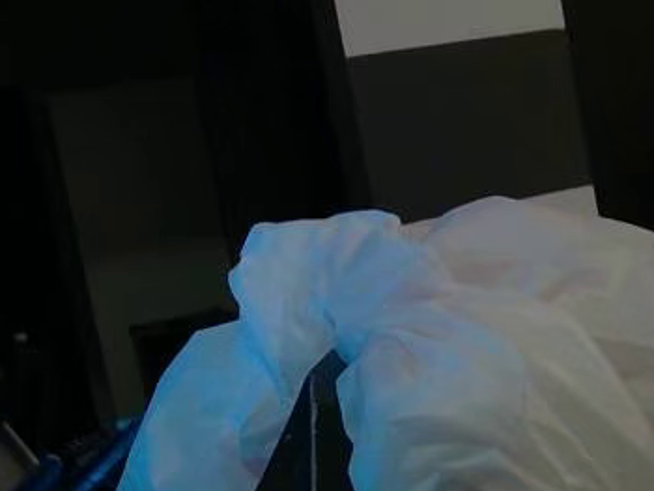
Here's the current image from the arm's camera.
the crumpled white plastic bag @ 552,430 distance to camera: 2.8 inches
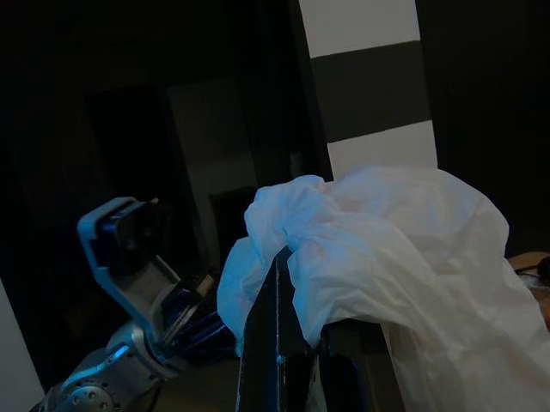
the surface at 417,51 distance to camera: 36.3 inches
